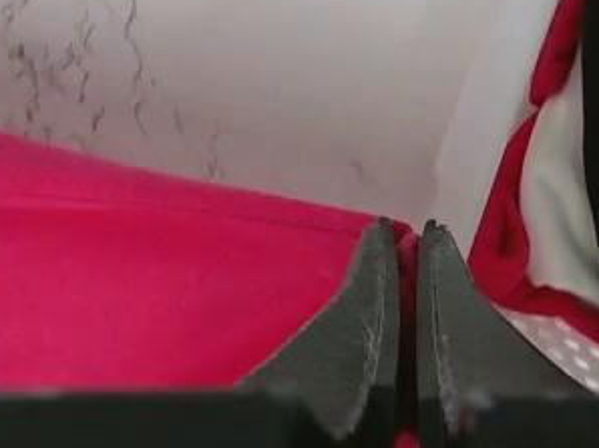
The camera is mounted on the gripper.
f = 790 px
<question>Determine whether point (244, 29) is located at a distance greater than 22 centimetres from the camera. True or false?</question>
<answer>true</answer>
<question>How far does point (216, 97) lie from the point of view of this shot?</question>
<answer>32.1 centimetres</answer>
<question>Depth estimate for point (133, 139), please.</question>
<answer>32.3 centimetres</answer>
